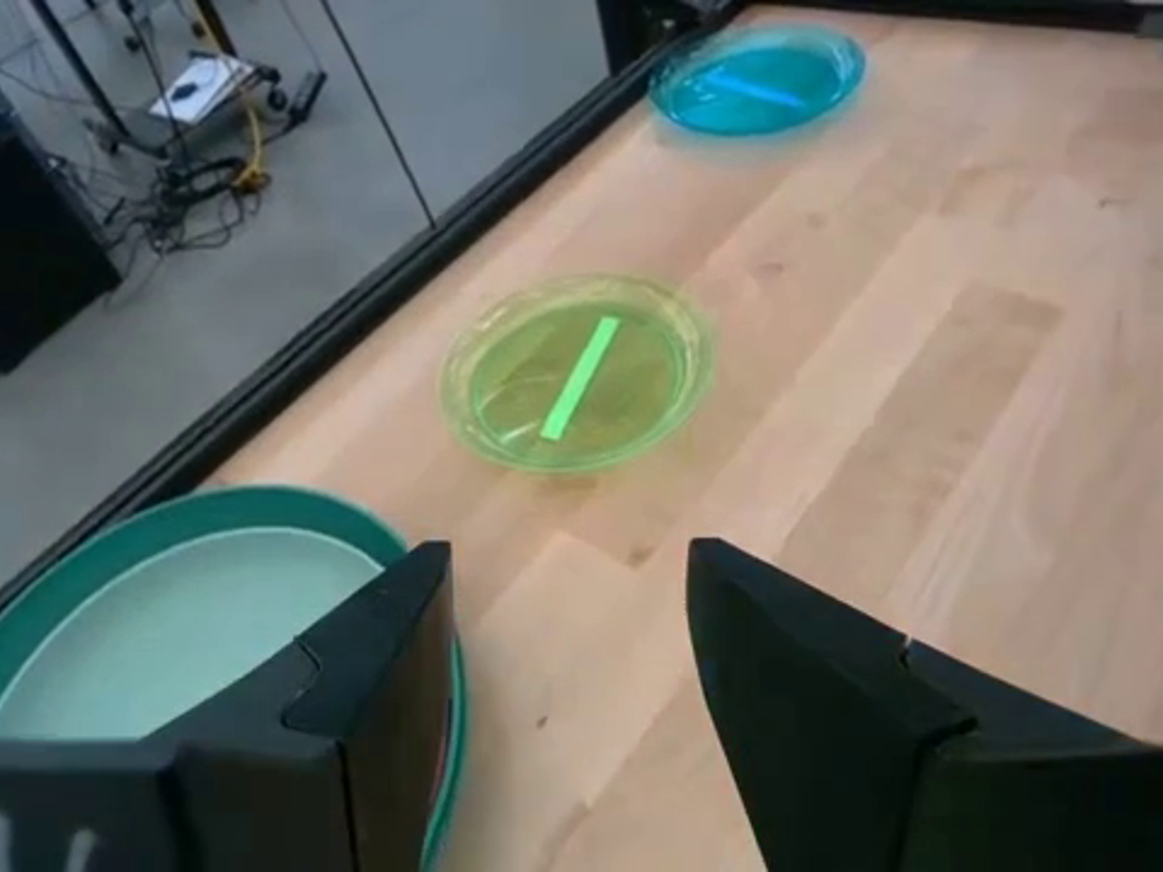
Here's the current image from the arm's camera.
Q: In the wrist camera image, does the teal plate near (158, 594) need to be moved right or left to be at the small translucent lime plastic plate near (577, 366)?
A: Right
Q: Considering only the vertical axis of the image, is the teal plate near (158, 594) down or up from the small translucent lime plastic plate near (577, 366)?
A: Down
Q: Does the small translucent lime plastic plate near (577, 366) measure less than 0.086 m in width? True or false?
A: False
